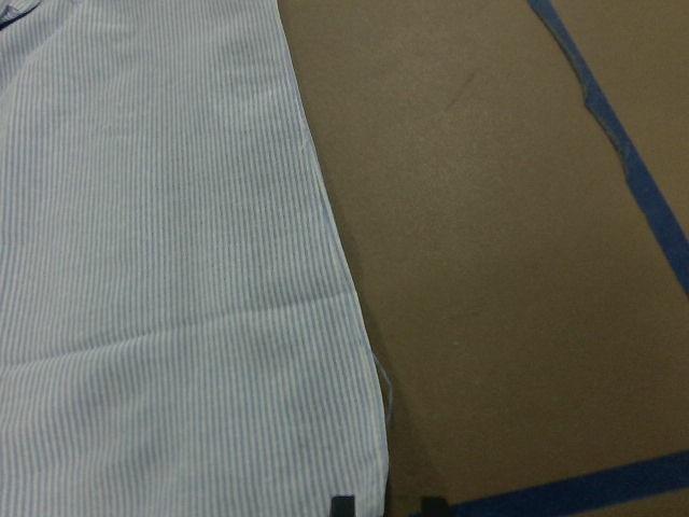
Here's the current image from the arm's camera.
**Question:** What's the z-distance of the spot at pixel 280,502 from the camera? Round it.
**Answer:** 17 centimetres

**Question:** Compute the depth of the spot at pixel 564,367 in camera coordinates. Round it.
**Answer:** 17 centimetres

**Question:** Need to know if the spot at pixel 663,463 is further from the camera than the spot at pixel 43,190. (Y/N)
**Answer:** N

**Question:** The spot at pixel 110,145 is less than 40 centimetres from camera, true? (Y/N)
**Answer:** Y

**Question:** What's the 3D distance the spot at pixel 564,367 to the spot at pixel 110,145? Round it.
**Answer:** 23 centimetres

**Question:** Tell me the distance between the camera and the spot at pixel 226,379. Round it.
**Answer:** 19 centimetres

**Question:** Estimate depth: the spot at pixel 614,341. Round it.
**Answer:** 18 centimetres

